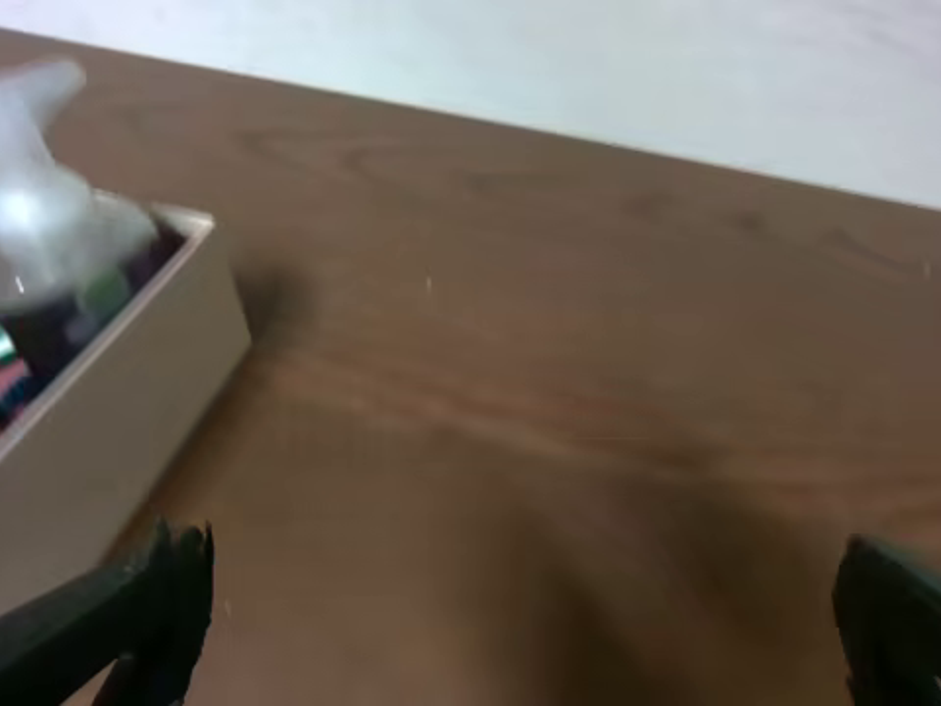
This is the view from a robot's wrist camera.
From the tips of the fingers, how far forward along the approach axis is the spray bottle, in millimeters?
183
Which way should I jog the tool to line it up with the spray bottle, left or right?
left
